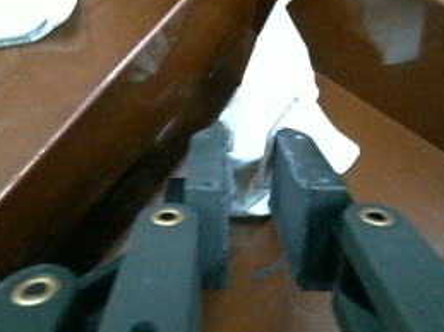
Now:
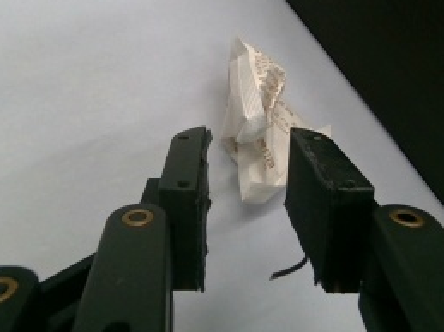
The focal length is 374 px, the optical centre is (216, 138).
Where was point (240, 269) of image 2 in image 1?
out of view
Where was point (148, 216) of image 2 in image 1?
on the gripper
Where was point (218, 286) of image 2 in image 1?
out of view
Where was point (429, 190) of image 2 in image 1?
out of view
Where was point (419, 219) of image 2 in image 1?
on the gripper
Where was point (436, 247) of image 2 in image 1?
on the gripper
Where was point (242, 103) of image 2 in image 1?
moved
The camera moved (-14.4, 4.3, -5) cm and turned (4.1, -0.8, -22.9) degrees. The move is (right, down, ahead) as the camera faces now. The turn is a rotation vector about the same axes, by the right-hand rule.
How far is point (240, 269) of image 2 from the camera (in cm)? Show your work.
Match in image 1: out of view, so can't triangulate
Estimated depth ≈ 12.7 cm
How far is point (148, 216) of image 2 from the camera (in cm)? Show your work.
Match in image 1: it moves with the camera, so can't triangulate
Estimated depth ≈ 6.8 cm
